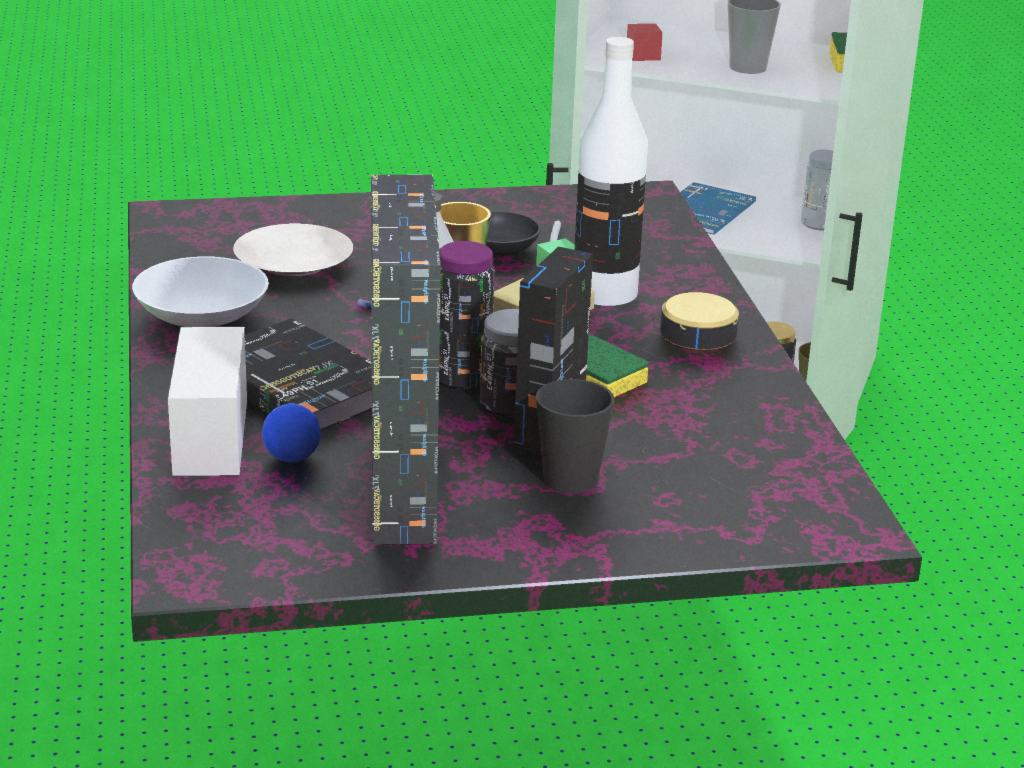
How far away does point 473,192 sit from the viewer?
2.484 metres

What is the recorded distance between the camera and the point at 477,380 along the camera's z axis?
2000 millimetres

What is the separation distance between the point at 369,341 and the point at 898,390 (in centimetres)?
170.8

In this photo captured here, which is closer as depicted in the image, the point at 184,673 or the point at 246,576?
the point at 246,576

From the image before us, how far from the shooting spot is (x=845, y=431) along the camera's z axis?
3.376 m

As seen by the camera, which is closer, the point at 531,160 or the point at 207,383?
the point at 207,383

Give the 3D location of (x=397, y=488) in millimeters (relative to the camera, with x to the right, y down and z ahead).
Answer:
(-102, 93, 1712)

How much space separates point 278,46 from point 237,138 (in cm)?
70.5

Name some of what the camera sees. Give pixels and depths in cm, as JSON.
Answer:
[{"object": "box", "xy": [208, 401], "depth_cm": 179.8}, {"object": "ball", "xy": [291, 433], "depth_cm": 182.9}]

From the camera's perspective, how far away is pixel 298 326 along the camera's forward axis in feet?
6.793

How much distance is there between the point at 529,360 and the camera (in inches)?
72.89

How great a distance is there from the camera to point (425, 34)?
5.359m

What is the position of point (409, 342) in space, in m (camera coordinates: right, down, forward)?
(-0.088, -0.036, 1.644)

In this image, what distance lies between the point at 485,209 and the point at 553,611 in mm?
898

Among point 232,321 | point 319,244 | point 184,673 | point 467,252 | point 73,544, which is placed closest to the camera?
point 467,252

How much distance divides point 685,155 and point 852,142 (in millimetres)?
699

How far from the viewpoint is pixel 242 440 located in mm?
1889

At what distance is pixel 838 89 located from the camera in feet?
10.595
